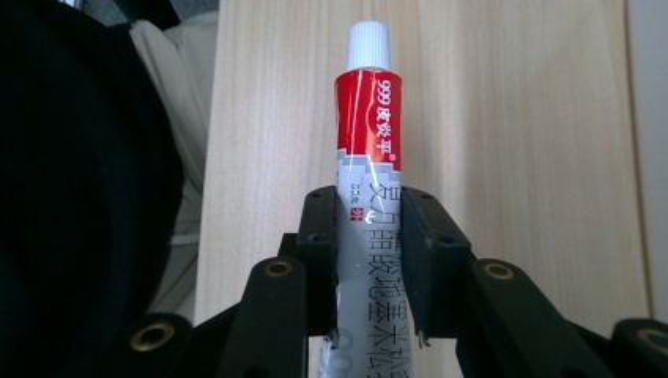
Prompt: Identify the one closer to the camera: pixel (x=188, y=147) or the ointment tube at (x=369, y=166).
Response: The ointment tube at (x=369, y=166).

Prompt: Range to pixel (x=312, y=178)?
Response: Approximately 0.161 m.

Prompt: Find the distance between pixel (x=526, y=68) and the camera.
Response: Approximately 0.156 m.

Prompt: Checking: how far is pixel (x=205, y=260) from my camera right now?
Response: Approximately 0.161 m.

